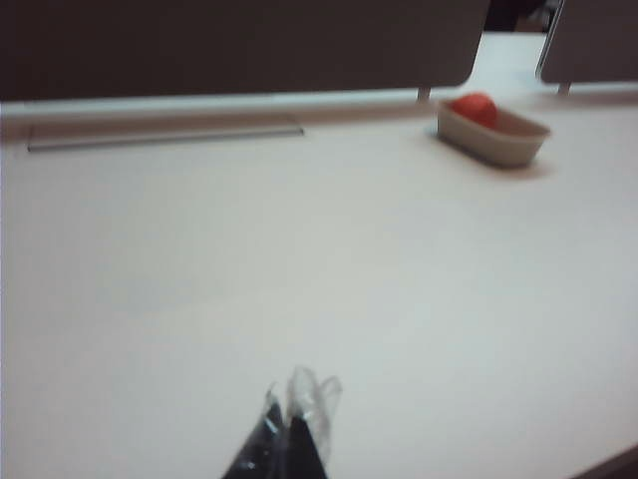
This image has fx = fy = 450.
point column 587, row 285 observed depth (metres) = 0.441
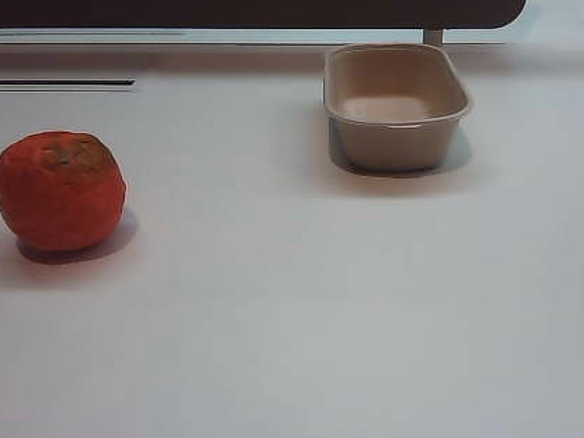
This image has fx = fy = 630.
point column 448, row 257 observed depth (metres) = 0.387
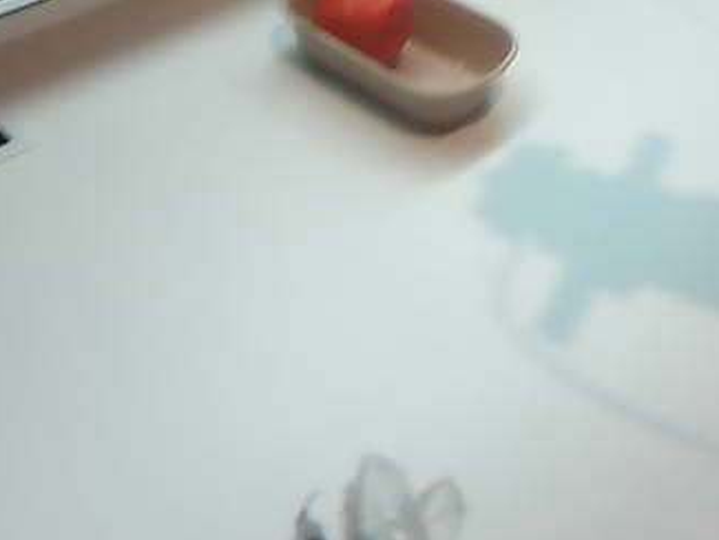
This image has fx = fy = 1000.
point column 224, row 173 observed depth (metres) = 0.684
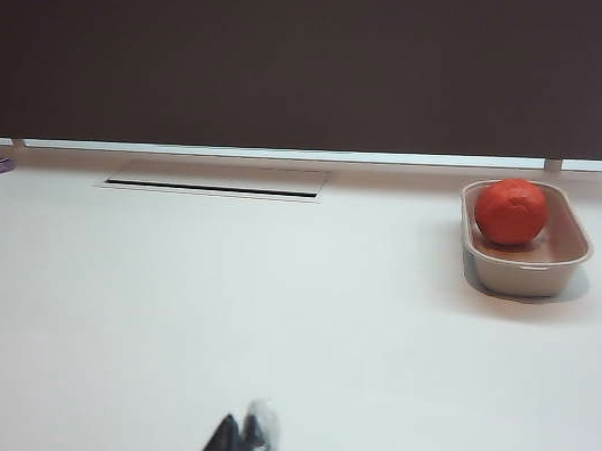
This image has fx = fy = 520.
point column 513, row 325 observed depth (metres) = 0.478
